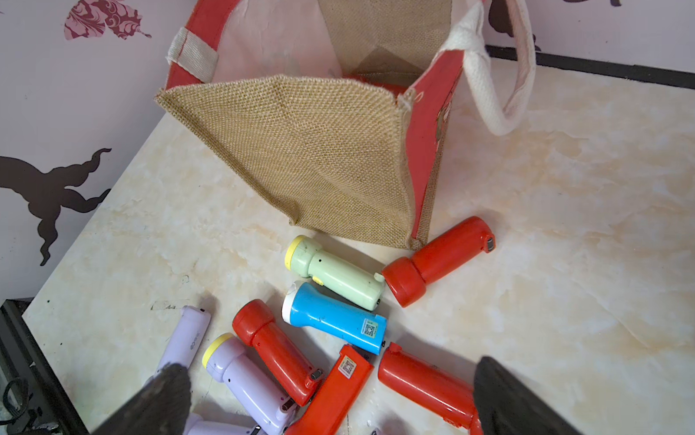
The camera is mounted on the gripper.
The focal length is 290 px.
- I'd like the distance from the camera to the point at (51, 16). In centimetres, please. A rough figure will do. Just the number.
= 44
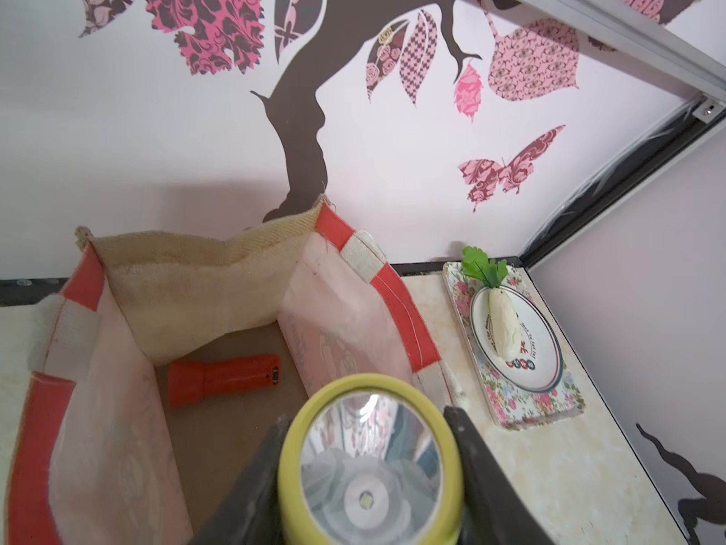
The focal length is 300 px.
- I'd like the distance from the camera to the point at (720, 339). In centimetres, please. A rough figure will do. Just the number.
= 52
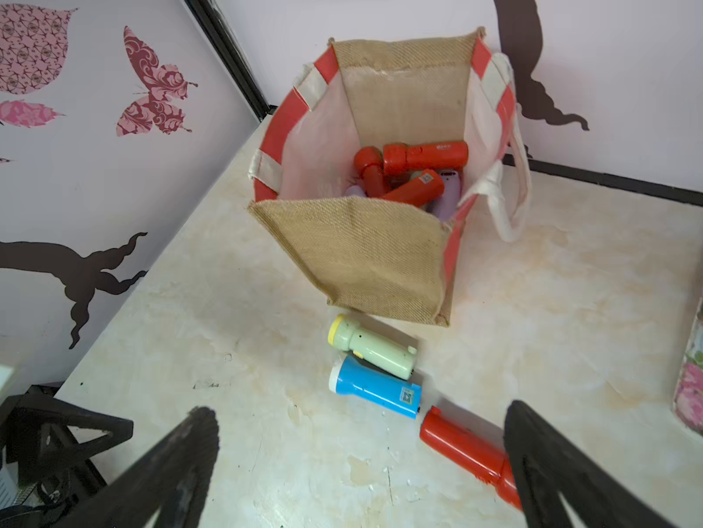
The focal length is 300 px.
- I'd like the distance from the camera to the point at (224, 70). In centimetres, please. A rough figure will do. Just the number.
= 68
